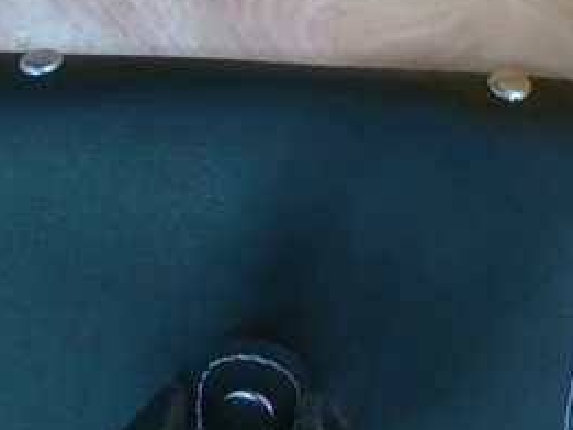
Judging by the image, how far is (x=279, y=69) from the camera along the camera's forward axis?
0.150 metres

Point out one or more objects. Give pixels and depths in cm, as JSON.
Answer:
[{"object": "closed card holder", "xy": [91, 244], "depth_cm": 14.6}]

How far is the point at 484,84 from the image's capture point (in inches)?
5.86

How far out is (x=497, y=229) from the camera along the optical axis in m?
0.145

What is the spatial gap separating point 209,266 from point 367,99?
35mm

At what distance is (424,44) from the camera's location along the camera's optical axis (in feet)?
0.526

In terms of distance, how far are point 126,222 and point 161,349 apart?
21 mm

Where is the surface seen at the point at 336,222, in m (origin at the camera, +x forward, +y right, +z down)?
(0.146, 0.008, 0.001)

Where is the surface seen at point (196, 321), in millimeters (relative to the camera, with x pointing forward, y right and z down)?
(148, -14, 17)

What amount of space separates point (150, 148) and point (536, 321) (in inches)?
2.58

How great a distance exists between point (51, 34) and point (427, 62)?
63 millimetres

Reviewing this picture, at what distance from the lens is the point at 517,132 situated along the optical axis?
14.4 centimetres

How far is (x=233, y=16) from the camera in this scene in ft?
0.524

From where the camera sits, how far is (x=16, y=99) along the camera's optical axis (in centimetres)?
14.5

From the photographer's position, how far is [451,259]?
0.479 feet
